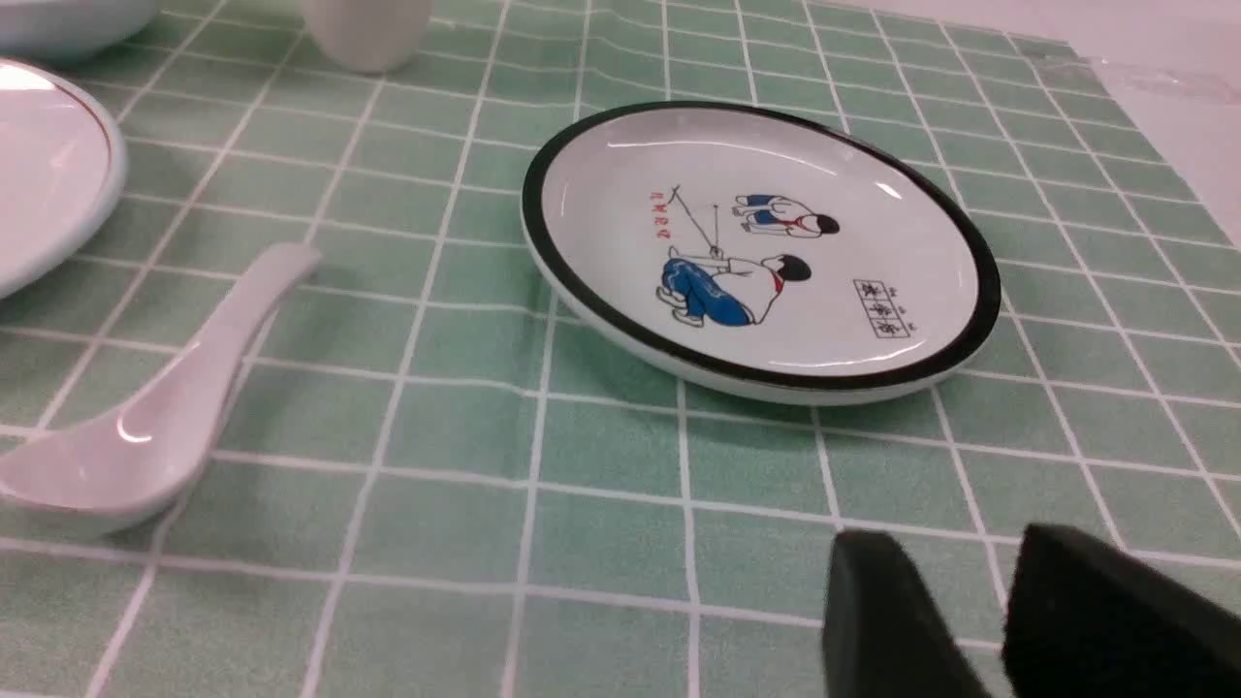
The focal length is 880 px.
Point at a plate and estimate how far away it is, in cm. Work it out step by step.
Location: (760, 253)
Endpoints: (524, 187), (994, 321)
Span in pixels = √((994 - 524)² + (321 - 187)²) = 489 px
Physical span ≈ 18.8 cm
Depth = focal length · physical span / span in pixels = 880 · 18.8 / 489 = 33.8 cm
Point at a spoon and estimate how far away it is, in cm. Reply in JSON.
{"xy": [105, 471], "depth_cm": 24.3}
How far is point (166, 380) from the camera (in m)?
0.264
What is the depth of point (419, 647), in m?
0.227
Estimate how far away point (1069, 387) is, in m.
0.346
